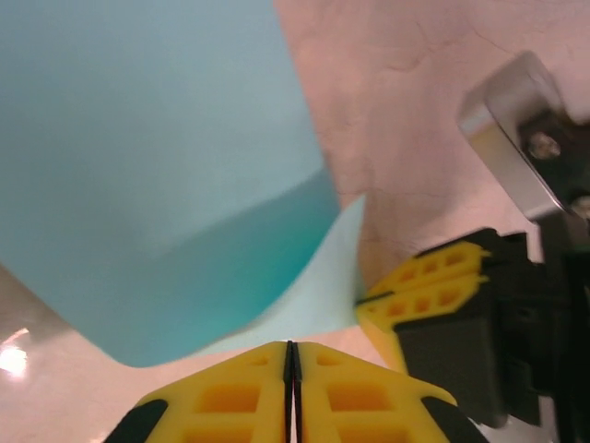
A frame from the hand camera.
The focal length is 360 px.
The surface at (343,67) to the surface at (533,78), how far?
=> About 2.5in
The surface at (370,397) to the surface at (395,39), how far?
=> About 5.2in
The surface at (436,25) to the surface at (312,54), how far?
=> About 2.9in
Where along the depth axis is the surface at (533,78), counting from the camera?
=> About 3.4in
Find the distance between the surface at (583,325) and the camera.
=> About 4.5in
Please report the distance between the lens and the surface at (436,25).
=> About 6.2in
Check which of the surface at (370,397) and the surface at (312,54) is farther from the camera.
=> The surface at (312,54)
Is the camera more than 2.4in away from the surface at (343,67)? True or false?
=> True
